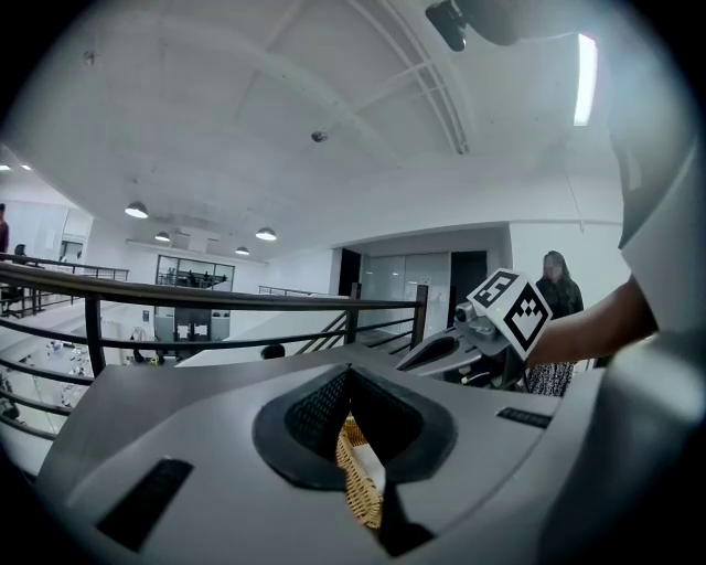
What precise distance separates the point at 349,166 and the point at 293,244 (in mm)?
2997

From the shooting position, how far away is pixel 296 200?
14.462ft

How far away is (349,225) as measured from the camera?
3600mm

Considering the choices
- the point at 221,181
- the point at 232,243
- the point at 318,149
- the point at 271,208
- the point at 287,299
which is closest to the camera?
the point at 287,299

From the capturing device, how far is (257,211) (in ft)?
15.965

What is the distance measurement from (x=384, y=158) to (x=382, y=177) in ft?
1.372

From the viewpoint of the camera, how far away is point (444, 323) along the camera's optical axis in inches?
155.96

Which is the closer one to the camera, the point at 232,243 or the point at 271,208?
the point at 271,208

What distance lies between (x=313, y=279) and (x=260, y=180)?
300.5cm

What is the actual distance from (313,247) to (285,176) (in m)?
1.941

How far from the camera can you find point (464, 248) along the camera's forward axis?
3728 millimetres

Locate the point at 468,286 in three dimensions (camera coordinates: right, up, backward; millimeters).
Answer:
(2986, -85, -3714)

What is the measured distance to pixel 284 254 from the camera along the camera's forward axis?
5532mm

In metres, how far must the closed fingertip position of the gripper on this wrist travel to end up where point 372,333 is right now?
4.970

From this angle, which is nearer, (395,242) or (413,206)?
(413,206)

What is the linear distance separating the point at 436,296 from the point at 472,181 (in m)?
2.943

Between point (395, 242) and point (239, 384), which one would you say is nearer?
point (239, 384)

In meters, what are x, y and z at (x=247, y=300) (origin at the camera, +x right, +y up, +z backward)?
(-0.480, -0.083, -0.708)

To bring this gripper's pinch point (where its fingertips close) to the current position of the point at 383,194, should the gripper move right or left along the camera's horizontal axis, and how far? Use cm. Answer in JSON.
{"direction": "right", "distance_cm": 64.8}

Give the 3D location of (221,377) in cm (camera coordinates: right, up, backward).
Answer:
(-45.7, -33.7, -45.6)

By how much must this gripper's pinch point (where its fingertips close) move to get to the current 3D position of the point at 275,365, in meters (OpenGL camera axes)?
(-0.337, -0.311, -0.544)

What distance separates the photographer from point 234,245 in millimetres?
5714

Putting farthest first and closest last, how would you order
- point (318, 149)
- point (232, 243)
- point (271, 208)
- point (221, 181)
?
point (232, 243)
point (271, 208)
point (221, 181)
point (318, 149)

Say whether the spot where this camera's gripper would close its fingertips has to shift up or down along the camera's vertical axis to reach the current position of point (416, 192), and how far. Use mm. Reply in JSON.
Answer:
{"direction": "up", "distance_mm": 1640}

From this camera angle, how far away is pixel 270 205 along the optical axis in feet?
15.146

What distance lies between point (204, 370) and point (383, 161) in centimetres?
377.0

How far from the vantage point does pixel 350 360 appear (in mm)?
816
